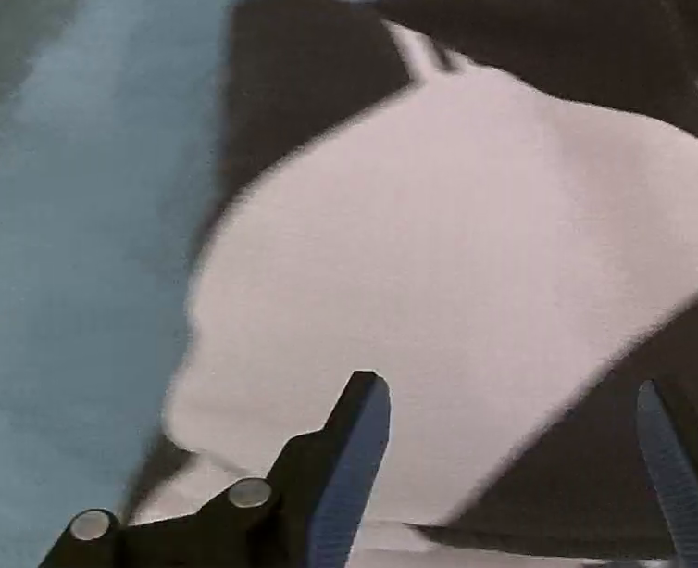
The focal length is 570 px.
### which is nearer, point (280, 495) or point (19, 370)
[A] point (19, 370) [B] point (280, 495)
B

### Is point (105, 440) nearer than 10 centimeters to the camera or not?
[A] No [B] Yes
A

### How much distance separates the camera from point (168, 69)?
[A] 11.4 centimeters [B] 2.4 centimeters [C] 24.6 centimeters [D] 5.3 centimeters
C

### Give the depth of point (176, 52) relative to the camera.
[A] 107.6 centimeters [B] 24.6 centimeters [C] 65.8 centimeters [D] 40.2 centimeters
B

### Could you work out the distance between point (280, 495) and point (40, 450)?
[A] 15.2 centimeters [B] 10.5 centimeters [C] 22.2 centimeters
C

